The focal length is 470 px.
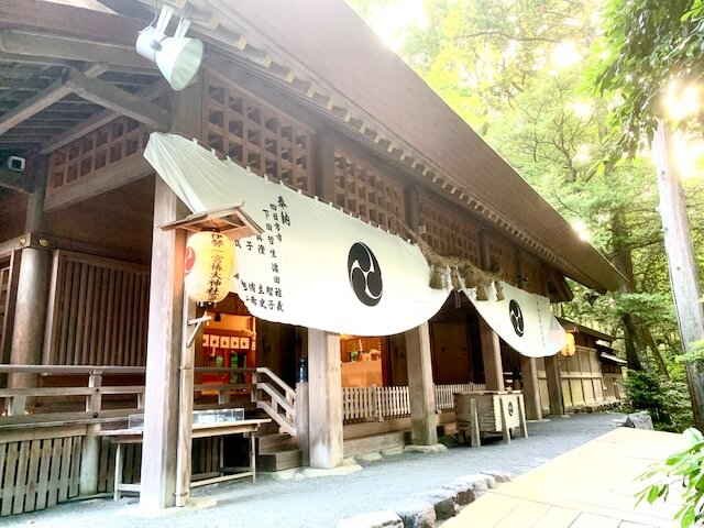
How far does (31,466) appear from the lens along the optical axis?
14.8 feet

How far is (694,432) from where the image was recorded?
1.54m

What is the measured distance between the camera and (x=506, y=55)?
20297 millimetres

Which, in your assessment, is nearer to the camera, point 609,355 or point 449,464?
point 449,464

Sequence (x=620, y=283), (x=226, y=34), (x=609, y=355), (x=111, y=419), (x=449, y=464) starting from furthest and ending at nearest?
(x=609, y=355) > (x=620, y=283) > (x=449, y=464) > (x=111, y=419) > (x=226, y=34)

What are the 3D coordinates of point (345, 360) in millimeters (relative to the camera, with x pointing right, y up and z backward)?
(-166, -2647, -12797)

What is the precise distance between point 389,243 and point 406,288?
0.73 metres

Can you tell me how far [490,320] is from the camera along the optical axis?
931cm

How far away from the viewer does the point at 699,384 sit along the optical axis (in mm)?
8961

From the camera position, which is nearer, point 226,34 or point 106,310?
point 226,34

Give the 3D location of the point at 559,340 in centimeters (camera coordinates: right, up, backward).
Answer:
(570, -210, -1280)

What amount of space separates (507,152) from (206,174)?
53.6 ft

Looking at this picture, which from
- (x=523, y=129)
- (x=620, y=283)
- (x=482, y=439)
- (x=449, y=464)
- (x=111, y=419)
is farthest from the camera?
(x=523, y=129)

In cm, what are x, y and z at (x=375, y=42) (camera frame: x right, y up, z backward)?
(23, 216, -454)

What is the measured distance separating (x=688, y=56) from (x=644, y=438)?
6346mm

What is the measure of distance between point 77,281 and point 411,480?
5.26 metres

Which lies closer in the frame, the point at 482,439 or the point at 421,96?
the point at 421,96

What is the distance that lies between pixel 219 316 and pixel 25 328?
4216 mm

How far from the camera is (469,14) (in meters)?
18.5

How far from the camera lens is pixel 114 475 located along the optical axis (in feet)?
16.5

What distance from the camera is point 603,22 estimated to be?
4.87 meters

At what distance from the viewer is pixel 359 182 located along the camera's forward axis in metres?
6.99

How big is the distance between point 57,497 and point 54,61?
13.6 feet
